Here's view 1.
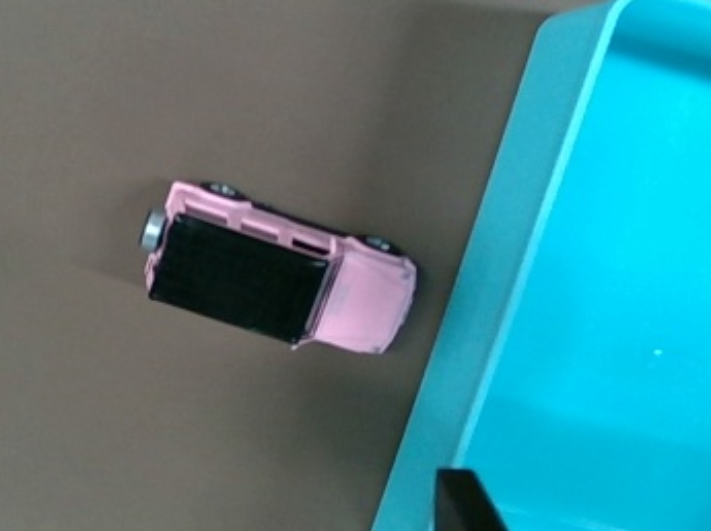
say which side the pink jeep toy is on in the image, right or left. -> Left.
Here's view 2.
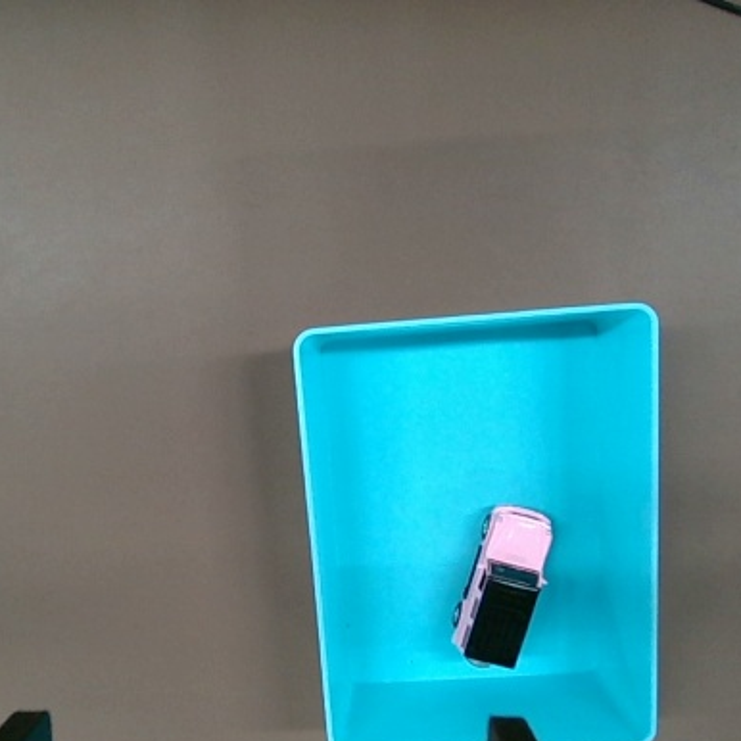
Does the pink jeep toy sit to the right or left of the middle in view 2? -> Right.
